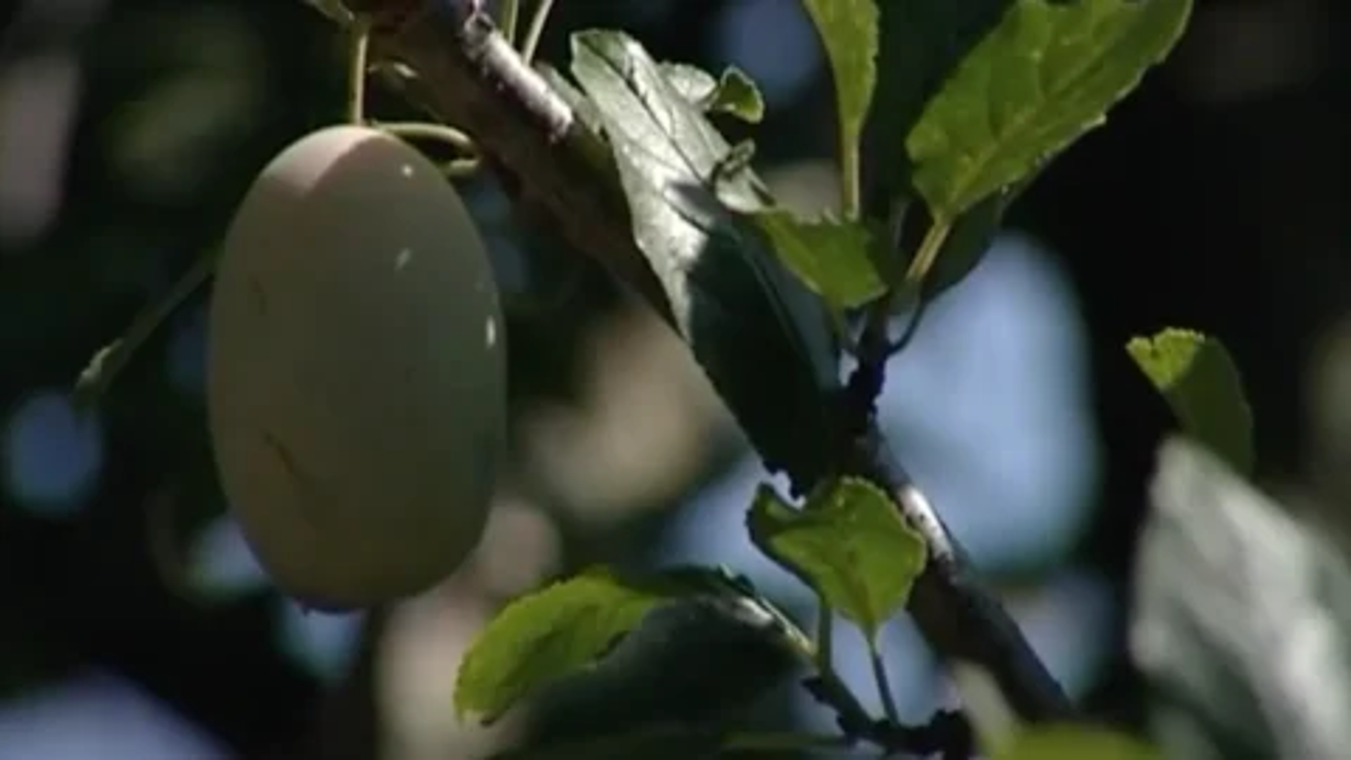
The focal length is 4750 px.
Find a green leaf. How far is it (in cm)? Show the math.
Location: (713, 257)
Edge pixels: (600, 32), (820, 471)
Span in the image = sqrt((820 - 600)^2 + (471 - 32)^2) = 491 px
Actual span ≈ 5.3 cm
Distance = focal length * actual span / span in the image = 4750 * 5.3 / 491 = 51.3 cm
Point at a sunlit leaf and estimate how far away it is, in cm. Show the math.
Location: (842, 550)
Edge pixels: (755, 499), (910, 586)
Span in the image = sqrt((910 - 755)^2 + (586 - 499)^2) = 178 px
Actual span ≈ 1.8 cm
Distance = focal length * actual span / span in the image = 4750 * 1.8 / 178 = 48.0 cm
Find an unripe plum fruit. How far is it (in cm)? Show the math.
Location: (358, 370)
Edge pixels: (347, 128), (364, 606)
Span in the image = sqrt((364 - 347)^2 + (606 - 128)^2) = 478 px
Actual span ≈ 5.1 cm
Distance = focal length * actual span / span in the image = 4750 * 5.1 / 478 = 50.7 cm
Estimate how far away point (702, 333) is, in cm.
50.7
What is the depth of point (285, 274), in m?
0.503
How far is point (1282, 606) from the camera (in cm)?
39.2
